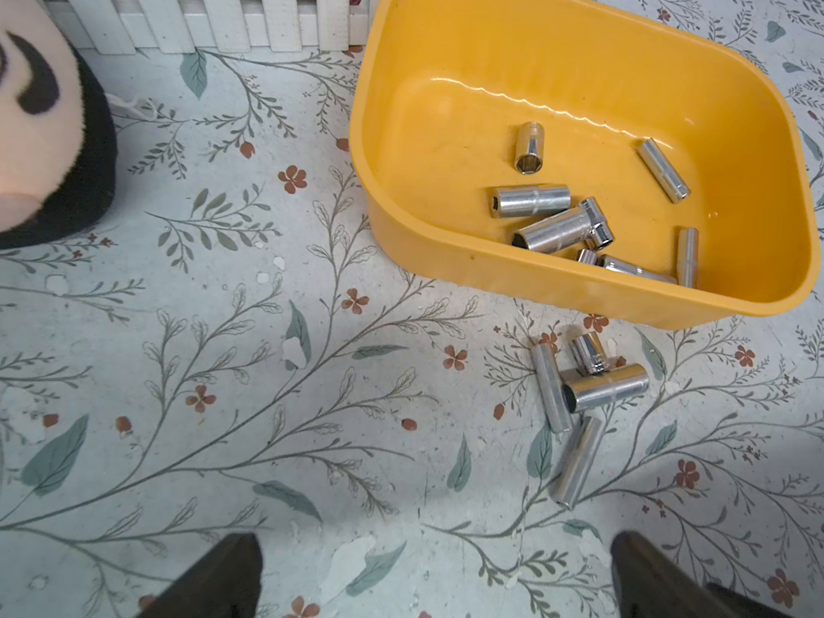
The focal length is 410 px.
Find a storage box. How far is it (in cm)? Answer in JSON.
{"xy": [458, 45], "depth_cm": 25.7}
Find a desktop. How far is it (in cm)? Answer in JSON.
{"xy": [141, 405], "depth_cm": 19.1}
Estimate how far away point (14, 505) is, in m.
0.171
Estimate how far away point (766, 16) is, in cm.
37.2
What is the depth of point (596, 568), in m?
0.207
